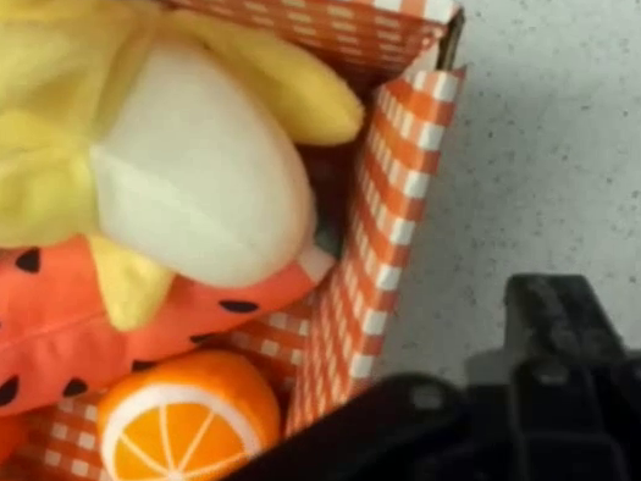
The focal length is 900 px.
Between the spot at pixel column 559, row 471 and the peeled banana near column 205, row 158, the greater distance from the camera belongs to the peeled banana near column 205, row 158.
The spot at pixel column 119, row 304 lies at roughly 24 centimeters from the camera.
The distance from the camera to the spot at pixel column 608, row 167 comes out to 27 centimeters.
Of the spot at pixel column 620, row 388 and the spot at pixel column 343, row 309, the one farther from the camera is the spot at pixel column 343, row 309.
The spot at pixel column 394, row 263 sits 19 centimeters from the camera.
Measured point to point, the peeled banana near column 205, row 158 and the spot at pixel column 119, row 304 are 5 centimeters apart.
